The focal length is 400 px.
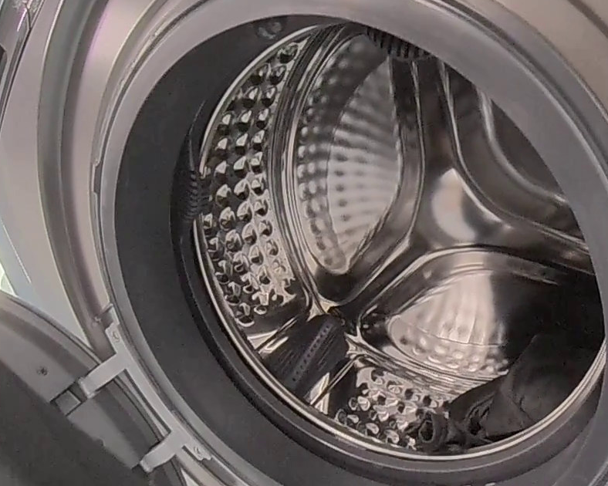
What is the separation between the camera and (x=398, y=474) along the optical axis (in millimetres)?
273

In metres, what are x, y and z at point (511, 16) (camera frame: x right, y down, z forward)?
(0.054, -0.070, 0.104)

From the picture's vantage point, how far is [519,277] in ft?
1.306

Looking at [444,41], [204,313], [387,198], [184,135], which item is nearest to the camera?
[444,41]

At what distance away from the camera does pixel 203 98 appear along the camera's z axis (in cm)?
23.9

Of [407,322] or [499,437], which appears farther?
[407,322]

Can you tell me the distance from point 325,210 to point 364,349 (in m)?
0.200

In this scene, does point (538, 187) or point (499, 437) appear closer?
point (499, 437)

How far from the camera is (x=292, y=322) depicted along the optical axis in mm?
564

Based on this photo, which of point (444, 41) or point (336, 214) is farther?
point (336, 214)

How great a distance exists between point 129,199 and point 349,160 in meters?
0.297

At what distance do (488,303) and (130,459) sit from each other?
39.5 cm

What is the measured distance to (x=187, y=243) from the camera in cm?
32.2

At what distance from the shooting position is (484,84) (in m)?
0.112

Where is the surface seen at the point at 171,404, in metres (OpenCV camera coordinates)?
(-0.110, 0.119, 0.310)

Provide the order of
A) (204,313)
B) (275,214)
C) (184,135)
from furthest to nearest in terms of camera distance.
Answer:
1. (275,214)
2. (204,313)
3. (184,135)

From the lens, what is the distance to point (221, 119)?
0.294 m

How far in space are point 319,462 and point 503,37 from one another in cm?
30.7

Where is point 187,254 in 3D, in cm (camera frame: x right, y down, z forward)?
(-9.0, 0.6, 32.6)

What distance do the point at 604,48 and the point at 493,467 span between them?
0.251 meters

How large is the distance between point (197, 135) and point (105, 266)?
10.4 cm

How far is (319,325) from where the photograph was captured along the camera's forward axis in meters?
0.542

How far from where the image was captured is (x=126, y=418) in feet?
0.994
